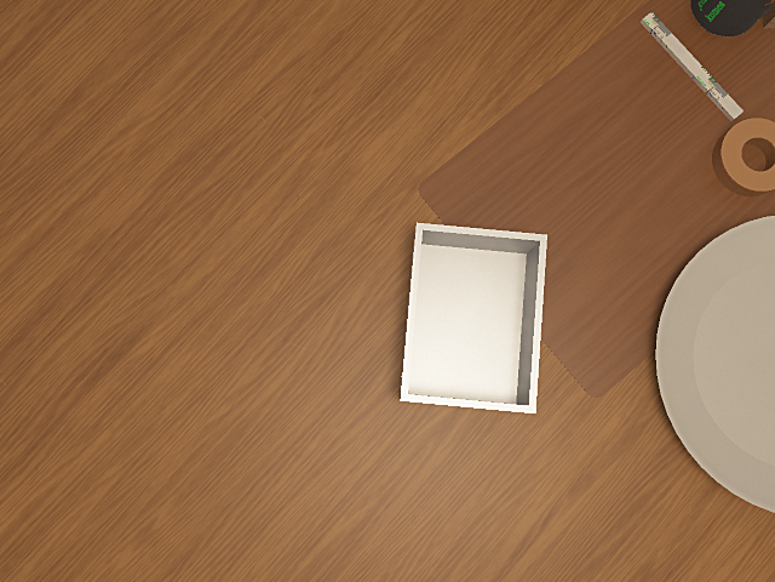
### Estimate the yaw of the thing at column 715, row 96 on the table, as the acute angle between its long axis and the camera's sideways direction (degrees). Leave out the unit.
51

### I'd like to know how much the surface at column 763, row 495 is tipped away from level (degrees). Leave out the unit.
24

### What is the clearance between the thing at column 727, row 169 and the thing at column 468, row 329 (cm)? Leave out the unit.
19

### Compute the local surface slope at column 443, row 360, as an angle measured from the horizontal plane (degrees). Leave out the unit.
0

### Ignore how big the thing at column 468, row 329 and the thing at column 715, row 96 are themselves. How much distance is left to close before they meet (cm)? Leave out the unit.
22

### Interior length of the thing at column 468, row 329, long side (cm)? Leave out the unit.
13

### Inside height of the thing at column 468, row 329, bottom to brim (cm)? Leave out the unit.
6

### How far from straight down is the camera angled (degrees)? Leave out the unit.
8

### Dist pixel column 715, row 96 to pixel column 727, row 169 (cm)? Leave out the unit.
7

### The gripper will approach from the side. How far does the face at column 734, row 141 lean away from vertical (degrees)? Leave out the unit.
90

